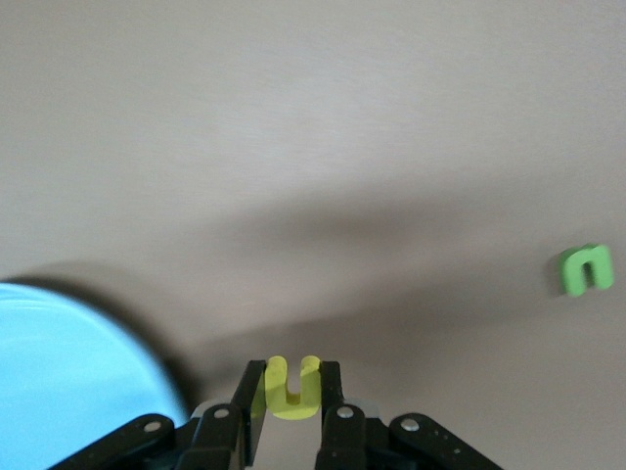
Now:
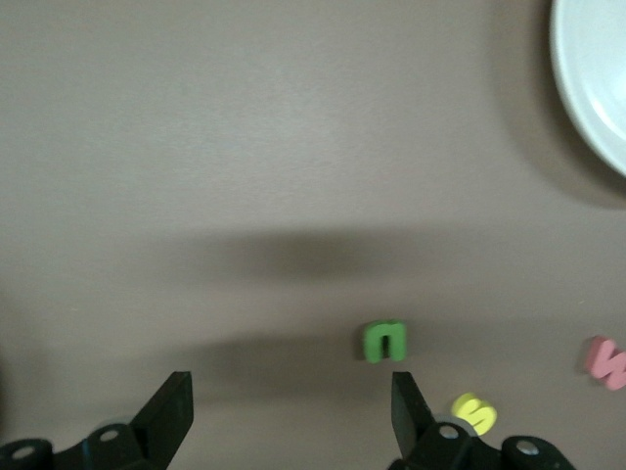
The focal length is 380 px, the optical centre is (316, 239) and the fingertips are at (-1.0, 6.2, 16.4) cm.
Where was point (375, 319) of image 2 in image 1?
[569, 247]
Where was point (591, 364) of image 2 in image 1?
out of view
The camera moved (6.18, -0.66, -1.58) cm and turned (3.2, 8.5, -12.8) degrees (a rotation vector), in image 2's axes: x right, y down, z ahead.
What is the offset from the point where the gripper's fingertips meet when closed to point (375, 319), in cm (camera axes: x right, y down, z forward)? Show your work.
Match in image 1: (569, 247)
Lens distortion: small
Corrected for the turn = (569, 247) rotated by (-3.2, -8.5, 12.8) degrees = (487, 313)
Parallax in x = 487 - 375 = 112 px
Pixels from centre = 487 - 316 = 171 px
Depth = (focal length × move right - pixels from centre × move ahead) / parallax = (380 × 6.18 - 171 × (-1.58)) / 112 = (2348.4 - (-270.18)) / 112 = 2618.58 / 112 = 23.4 cm
Right of the camera = (x - centre x) × depth / focal length = (375 - 316) × 23.4 / 380 = 3.6 cm
Down from the camera = (y - centre y) × depth / focal length = (319 - 239) × 23.4 / 380 = 4.9 cm
From the fingertips = (right, down, depth) - fingertips = (3.6, 4.9, 23.4) - (-1.0, 6.2, 16.4) = (4.6, -1.3, 7.0) cm
If I closed now, would that point be between the fingertips? no
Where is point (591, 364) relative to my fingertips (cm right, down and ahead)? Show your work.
Match in image 1: out of view, so can't triangulate
Estimated depth ≈ 24.1 cm
Right of the camera ≈ 17.7 cm
Down from the camera ≈ 8.0 cm
From the fingertips = (right, down, depth) - fingertips = (17.7, 8.0, 24.1) - (-1.0, 6.2, 16.4) = (18.7, 1.8, 7.7) cm
If I closed now, would that point be between the fingertips? no
